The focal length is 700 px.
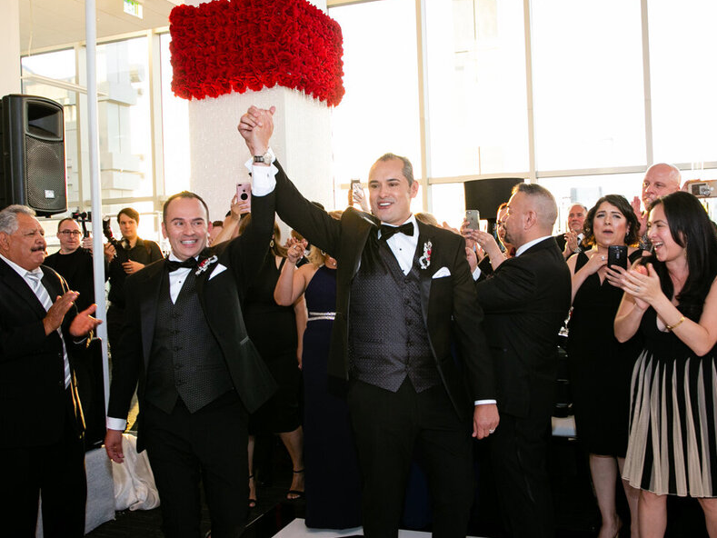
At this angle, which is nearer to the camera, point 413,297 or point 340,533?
point 413,297

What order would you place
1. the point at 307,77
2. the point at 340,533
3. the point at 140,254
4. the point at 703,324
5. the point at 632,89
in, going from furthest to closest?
the point at 632,89 → the point at 140,254 → the point at 307,77 → the point at 340,533 → the point at 703,324

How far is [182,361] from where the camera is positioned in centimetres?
270

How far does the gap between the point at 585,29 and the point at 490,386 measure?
7.92 m

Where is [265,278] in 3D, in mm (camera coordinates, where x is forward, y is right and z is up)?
(4166, -547, -56)

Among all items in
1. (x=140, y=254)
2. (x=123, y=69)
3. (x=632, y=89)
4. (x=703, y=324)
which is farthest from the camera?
(x=123, y=69)

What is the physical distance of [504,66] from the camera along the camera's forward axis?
31.6 feet

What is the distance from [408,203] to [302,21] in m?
2.83

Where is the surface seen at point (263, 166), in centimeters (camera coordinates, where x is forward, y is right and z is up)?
(244, -33, 35)

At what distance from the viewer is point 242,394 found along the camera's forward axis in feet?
8.78

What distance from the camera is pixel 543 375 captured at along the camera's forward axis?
290 centimetres

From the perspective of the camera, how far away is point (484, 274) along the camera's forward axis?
3.56m

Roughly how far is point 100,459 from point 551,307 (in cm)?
272

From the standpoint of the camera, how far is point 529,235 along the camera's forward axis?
2.98 meters

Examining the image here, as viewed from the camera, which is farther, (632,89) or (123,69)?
(123,69)

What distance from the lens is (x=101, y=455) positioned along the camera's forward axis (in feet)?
13.3

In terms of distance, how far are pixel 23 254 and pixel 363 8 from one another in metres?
8.19

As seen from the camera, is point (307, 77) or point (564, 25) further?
point (564, 25)

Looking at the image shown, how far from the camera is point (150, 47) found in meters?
12.1

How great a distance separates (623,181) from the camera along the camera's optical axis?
917 centimetres

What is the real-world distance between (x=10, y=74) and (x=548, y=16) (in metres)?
6.83

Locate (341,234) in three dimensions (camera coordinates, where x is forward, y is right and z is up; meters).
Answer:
(2.77, -0.07, 0.14)

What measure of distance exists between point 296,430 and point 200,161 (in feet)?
7.08
